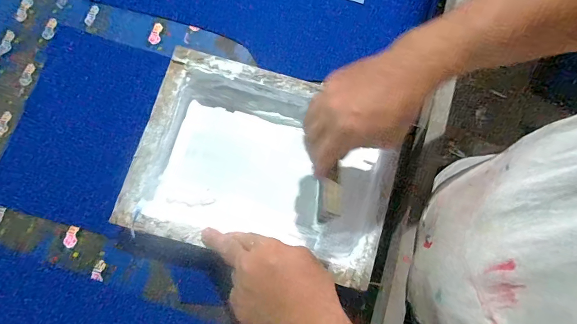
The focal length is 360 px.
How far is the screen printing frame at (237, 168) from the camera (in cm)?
46.6
